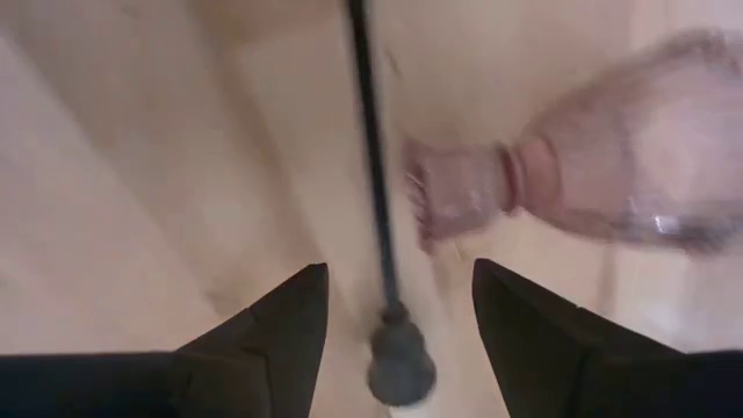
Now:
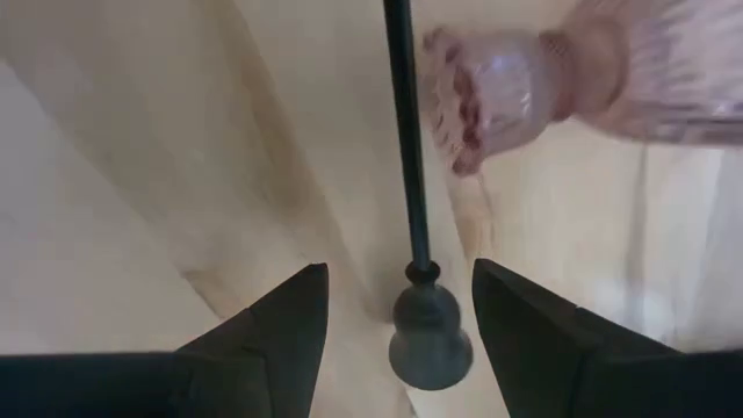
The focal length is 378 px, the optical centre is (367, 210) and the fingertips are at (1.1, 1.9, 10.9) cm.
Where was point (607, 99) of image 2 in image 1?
[547, 200]
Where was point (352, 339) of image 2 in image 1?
[341, 360]
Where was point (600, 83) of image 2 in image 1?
[540, 188]
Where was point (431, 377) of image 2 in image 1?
[399, 395]
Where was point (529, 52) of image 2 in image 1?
[476, 162]
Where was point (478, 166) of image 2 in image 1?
[441, 237]
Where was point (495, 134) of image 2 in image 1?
[449, 220]
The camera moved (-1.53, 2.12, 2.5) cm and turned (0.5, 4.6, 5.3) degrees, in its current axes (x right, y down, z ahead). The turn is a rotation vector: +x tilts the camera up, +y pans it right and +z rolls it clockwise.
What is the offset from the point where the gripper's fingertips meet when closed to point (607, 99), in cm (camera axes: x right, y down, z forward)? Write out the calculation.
Same point in image 1: (547, 200)
Lens distortion: small
Without the rotation = (547, 200) rotated by (-0.5, -4.6, -5.3) degrees = (510, 189)
Shift in x = 510 - 607 = -97 px
Pixels from centre = 510 - 367 = 143 px
Depth = (focal length × move right - pixels from centre × move ahead) / shift = (378 × (-1.53) - 143 × 2.5) / (-97) = (-578.34 - 357.5) / (-97) = -935.84 / (-97) = 9.6 cm
Right of the camera = (x - centre x) × depth / focal length = (607 - 367) × 9.6 / 378 = 6.1 cm
Down from the camera = (y - centre y) × depth / focal length = (99 - 210) × 9.6 / 378 = -2.8 cm
From the fingertips = (right, down, depth) - fingertips = (6.1, -2.8, 9.6) - (1.1, 1.9, 10.9) = (5.0, -4.7, -1.3) cm
Would closing now pinch that exact spot? no
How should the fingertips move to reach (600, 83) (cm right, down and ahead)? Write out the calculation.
Same point in image 1: (540, 188)
Lens distortion: small
Without the rotation = (540, 188) rotated by (-0.5, -4.6, -5.3) degrees = (502, 178)
Shift in x = 502 - 600 = -98 px
Pixels from centre = 502 - 367 = 135 px
Depth = (focal length × move right - pixels from centre × move ahead) / shift = (378 × (-1.53) - 135 × 2.5) / (-98) = (-578.34 - 337.5) / (-98) = -915.84 / (-98) = 9.3 cm
Right of the camera = (x - centre x) × depth / focal length = (600 - 367) × 9.3 / 378 = 5.7 cm
Down from the camera = (y - centre y) × depth / focal length = (83 - 210) × 9.3 / 378 = -3.1 cm
From the fingertips = (right, down, depth) - fingertips = (5.7, -3.1, 9.3) - (1.1, 1.9, 10.9) = (4.6, -5.0, -1.6) cm
Would closing now pinch that exact spot? no
